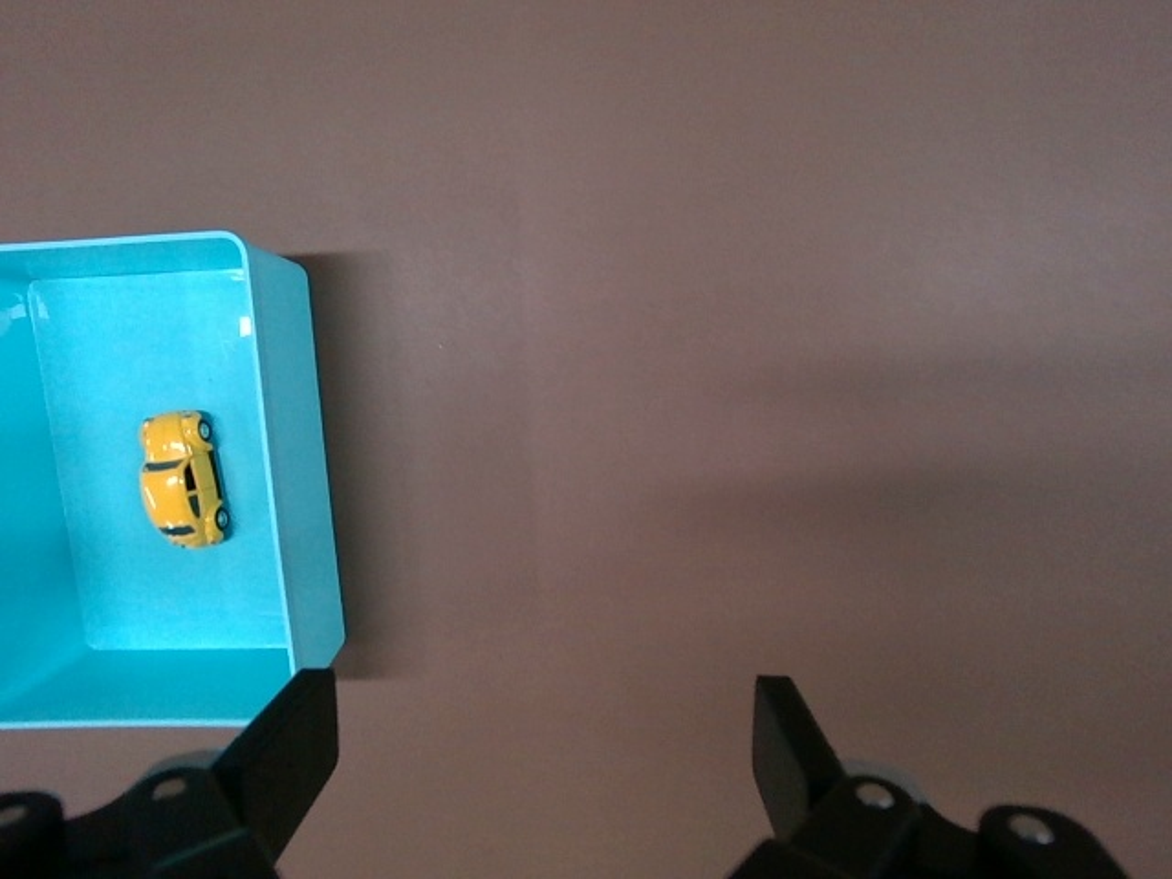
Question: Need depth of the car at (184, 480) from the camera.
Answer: 519 mm

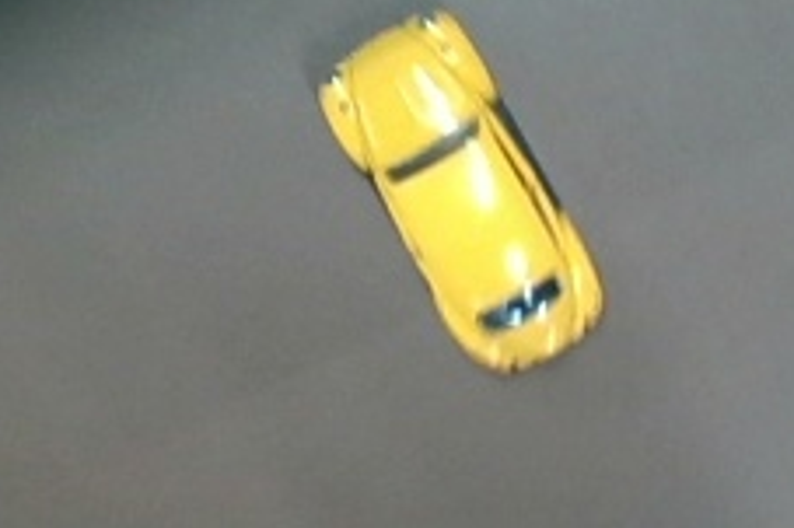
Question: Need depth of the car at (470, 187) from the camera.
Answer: 380 mm

